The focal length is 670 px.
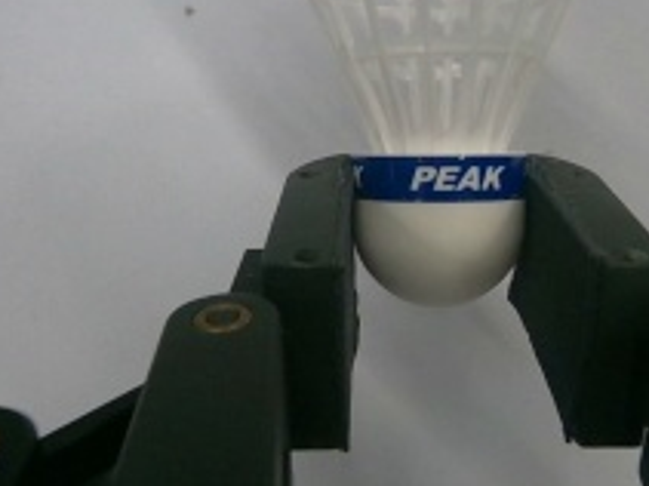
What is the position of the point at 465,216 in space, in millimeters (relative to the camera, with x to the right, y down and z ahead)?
(20, -4, 95)

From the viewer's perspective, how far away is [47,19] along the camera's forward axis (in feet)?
0.539

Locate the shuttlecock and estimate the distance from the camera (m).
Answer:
[441, 90], 0.094 m

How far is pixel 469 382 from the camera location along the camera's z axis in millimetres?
133

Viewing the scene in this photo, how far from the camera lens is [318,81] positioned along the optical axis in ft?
0.501

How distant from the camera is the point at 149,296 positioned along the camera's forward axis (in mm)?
146

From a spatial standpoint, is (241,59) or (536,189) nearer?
(536,189)

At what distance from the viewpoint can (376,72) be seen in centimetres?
9.6

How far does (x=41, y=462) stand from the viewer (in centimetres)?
6.4

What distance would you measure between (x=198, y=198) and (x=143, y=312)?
0.027 metres

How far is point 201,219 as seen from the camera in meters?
0.148

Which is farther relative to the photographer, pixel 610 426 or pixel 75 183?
pixel 75 183

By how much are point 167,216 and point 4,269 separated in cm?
3.6

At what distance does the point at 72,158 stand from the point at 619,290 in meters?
0.124

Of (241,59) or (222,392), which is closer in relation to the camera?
(222,392)

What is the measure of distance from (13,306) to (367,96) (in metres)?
0.095

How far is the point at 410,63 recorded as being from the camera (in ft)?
0.309

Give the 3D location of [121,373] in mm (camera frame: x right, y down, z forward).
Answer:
(-41, 27, 143)
